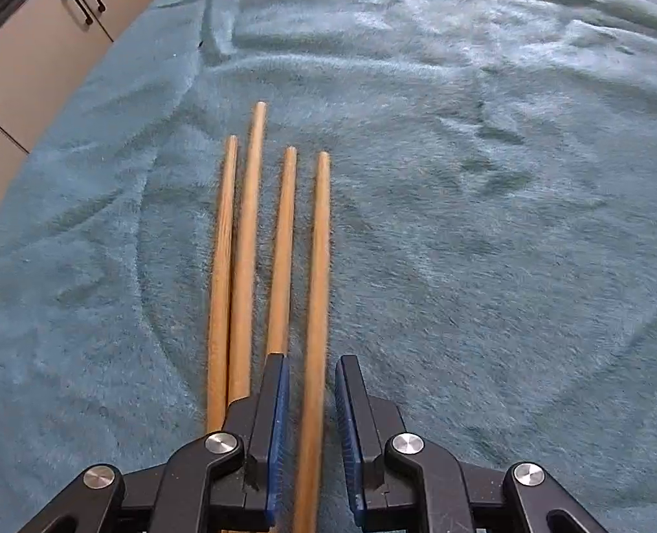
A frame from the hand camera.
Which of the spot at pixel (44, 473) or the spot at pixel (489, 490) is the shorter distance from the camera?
The spot at pixel (489, 490) is nearer the lens.

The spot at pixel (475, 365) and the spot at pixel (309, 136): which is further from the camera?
The spot at pixel (309, 136) is the more distant one.

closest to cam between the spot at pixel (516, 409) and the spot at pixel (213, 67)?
The nearer one is the spot at pixel (516, 409).

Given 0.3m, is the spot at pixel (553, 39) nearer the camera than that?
Yes.

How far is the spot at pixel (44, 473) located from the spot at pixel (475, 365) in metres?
About 0.191m, straight-line.

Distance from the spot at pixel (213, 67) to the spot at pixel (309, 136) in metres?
I get 0.097m.

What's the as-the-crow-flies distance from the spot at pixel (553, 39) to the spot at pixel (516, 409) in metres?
Straight line: 0.202m.

